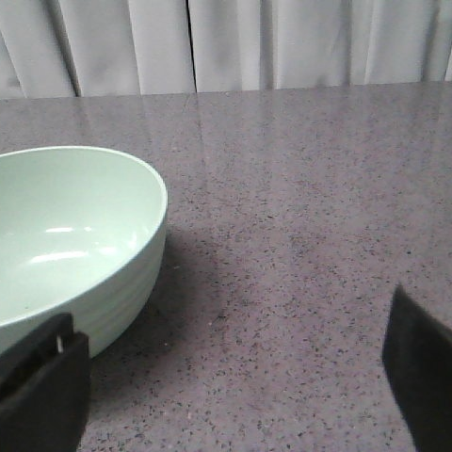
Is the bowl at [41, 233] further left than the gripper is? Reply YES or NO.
YES
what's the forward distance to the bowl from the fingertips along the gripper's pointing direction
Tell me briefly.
25.8 centimetres more.
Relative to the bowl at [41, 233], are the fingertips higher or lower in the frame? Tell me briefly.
In the frame, the fingertips appear lower than the bowl at [41, 233].
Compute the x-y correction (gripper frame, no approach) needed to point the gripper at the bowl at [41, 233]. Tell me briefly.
Move the gripper 15.6 centimetres left and 7.9 centimetres down.
